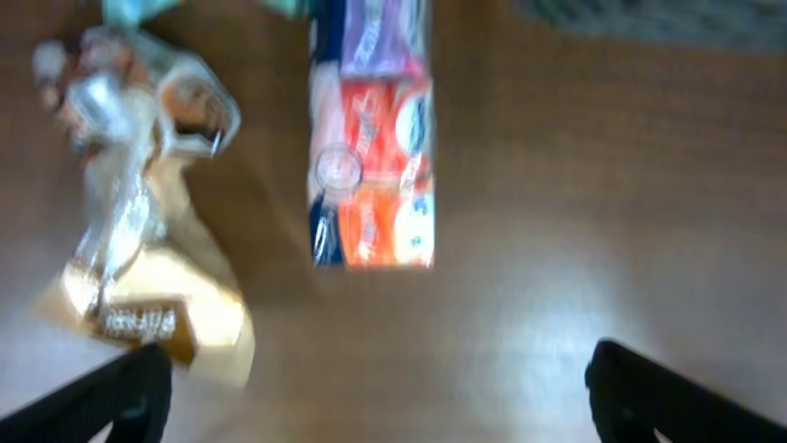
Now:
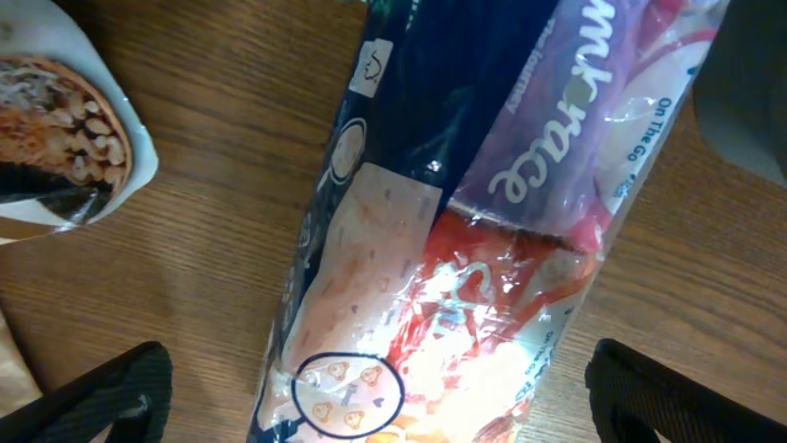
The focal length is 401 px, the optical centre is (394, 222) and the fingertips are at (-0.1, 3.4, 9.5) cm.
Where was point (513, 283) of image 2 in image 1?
[388, 100]
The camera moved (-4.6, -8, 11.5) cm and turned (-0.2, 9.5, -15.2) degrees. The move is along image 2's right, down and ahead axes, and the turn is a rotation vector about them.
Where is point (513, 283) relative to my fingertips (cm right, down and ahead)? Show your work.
Same point in image 1: (388, 100)
Lens distortion: small
Without the rotation = (388, 100) rotated by (0.2, -9.5, 15.2) degrees = (355, 91)
Shift in y = 91 - 283 = -192 px
Pixels from centre = 91 - 222 = -131 px
Depth = (focal length * move down - pixels from centre * move ahead) / shift = (401 * (-8) - (-131) * 11.5) / (-192) = (-3208 - (-1506.5)) / (-192) = -1701.5 / (-192) = 8.9 cm
Right of the camera = (x - centre x) * depth / focal length = (513 - 394) * 8.9 / 401 = 2.6 cm
Down from the camera = (y - centre y) * depth / focal length = (283 - 222) * 8.9 / 401 = 1.4 cm
Offset = (right, down, depth) - fingertips = (2.6, 1.4, 8.9) - (-0.1, 3.4, 9.5) = (2.7, -2.0, -0.6) cm
Between the fingers? no
